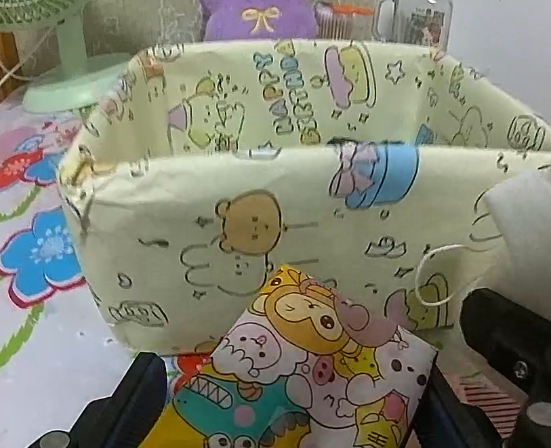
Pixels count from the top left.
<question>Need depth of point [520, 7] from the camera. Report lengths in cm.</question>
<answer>around 56.5 cm</answer>
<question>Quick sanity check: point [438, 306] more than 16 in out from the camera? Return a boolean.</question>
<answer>false</answer>
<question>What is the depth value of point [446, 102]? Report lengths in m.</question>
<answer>around 0.232 m</answer>
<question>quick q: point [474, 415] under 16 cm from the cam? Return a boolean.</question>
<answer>true</answer>
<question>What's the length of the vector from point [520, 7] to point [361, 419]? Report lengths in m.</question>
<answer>around 0.759 m</answer>
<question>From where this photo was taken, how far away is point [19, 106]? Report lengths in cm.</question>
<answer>around 46.2 cm</answer>
